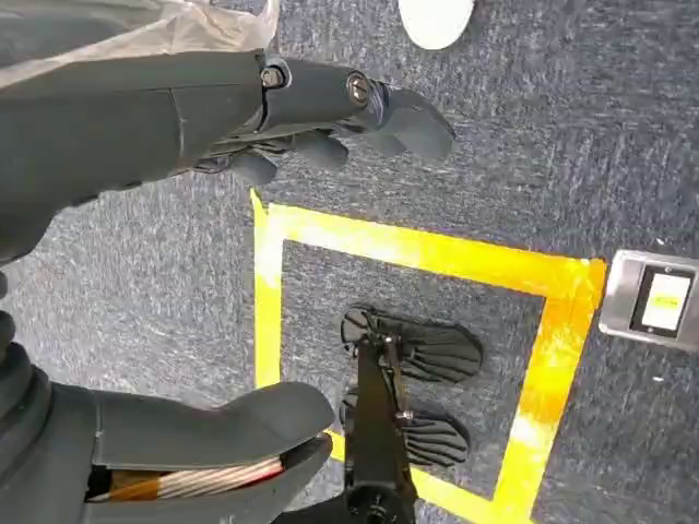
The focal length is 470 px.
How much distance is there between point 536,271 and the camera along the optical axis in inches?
25.67

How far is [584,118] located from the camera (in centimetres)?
57.5

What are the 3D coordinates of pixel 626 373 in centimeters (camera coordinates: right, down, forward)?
(37.3, 15.1, 64.0)

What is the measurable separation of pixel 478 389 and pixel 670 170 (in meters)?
0.399

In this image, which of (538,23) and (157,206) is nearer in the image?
(538,23)

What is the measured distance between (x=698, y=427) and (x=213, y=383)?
874 mm

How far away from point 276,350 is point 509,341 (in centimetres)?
44.5

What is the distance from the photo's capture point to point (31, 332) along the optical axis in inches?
53.61

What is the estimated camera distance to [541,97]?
588 millimetres

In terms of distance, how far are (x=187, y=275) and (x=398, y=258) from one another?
484 millimetres

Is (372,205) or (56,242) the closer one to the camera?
(372,205)

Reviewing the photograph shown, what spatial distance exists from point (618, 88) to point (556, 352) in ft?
1.155

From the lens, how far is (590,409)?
0.677 meters

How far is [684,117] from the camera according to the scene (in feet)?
1.752

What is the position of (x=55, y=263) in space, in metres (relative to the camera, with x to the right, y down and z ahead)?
(-0.778, 0.004, 1.199)

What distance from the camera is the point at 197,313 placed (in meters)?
1.002

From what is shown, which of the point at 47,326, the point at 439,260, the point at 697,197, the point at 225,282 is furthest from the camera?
the point at 47,326

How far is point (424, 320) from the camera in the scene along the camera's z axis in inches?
29.58

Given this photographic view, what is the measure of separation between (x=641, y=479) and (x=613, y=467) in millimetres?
37

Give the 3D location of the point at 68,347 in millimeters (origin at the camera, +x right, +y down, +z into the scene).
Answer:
(-798, 244, 1286)

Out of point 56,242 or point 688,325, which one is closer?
point 688,325

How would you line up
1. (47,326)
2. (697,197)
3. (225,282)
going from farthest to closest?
(47,326) > (225,282) > (697,197)

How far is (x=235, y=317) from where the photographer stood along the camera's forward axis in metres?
0.949
